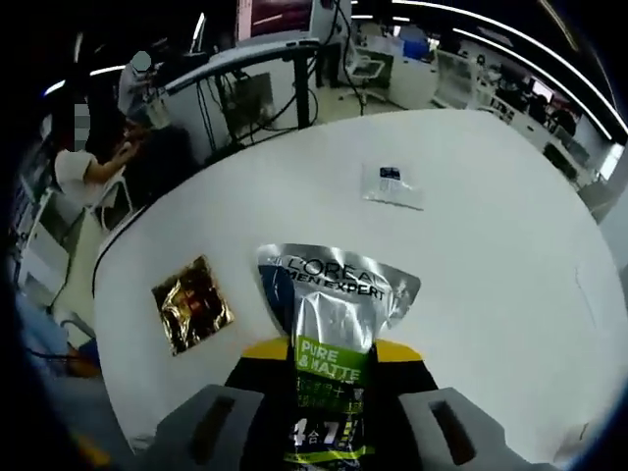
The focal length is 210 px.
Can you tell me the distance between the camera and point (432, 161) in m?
0.23

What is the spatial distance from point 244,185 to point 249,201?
0.088ft

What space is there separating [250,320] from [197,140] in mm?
1447

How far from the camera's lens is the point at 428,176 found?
0.21 meters

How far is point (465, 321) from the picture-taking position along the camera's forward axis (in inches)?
4.89

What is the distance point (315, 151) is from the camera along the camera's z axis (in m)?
0.23

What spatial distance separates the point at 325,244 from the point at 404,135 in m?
0.23

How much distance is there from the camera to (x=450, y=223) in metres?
0.17

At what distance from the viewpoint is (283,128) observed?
149.7 cm

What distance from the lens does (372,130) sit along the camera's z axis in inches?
10.42

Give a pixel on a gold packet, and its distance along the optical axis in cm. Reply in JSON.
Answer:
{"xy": [191, 302], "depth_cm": 12.9}

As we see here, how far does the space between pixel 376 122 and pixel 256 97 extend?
152.1 cm

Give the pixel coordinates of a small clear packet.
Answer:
(392, 187)

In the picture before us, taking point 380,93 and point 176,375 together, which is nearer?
point 176,375

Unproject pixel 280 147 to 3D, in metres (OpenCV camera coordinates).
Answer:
(-0.059, -0.124, 0.235)

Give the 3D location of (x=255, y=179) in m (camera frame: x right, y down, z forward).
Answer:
(-0.075, -0.071, 0.202)

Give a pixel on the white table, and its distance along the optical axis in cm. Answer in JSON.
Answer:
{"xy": [491, 265], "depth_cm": 14.9}

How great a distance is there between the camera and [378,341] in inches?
4.21

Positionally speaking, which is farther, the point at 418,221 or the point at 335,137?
the point at 335,137
